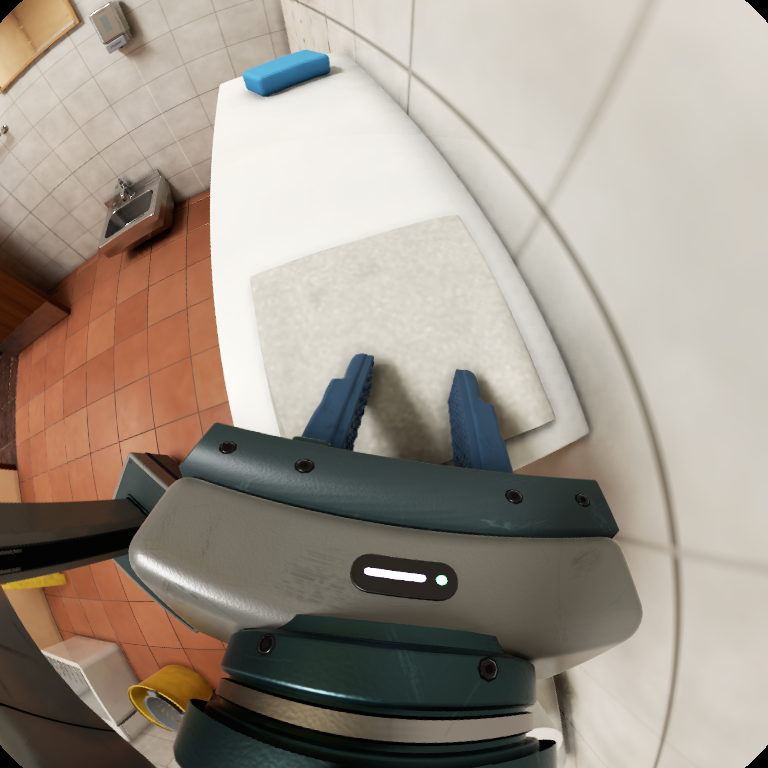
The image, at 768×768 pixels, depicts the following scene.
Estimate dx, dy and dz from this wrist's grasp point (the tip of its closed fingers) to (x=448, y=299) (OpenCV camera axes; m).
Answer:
(0.024, -0.047, 0.018)

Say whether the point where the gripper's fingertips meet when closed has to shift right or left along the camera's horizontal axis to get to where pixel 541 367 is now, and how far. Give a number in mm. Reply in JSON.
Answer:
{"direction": "right", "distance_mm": 79}

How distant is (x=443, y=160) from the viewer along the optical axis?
0.710 ft

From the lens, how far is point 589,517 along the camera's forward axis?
0.063 meters

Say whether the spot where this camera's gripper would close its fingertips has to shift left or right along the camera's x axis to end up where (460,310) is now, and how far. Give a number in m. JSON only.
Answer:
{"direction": "right", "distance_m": 0.030}

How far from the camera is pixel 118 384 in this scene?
3.786 ft

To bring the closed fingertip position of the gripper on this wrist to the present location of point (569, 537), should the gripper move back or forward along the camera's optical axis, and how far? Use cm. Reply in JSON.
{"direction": "back", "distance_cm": 10.3}

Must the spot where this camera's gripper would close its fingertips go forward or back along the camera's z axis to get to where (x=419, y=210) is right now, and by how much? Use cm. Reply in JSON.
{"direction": "forward", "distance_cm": 3.8}

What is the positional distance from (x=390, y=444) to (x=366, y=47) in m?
0.447

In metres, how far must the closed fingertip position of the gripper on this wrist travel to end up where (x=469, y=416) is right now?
0.049

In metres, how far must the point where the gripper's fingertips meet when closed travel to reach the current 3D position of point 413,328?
0.032

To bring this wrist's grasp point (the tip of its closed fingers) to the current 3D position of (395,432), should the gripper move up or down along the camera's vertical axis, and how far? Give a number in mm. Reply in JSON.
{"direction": "down", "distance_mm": 28}

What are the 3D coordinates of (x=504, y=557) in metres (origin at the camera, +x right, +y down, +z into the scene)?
(0.024, 0.034, 0.053)

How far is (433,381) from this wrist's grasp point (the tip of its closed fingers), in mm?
14

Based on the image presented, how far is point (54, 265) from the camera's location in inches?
47.24

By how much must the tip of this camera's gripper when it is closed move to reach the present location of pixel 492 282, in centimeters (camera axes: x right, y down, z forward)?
(5.3, -6.1, 2.1)

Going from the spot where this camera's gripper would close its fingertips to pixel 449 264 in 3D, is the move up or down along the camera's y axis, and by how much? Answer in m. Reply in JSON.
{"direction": "up", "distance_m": 0.072}

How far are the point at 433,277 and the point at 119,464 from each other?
1.579m

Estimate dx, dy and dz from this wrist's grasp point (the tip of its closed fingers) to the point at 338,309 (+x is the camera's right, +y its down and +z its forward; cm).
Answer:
(-4.1, -4.1, 1.7)

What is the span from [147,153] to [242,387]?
185.2 centimetres
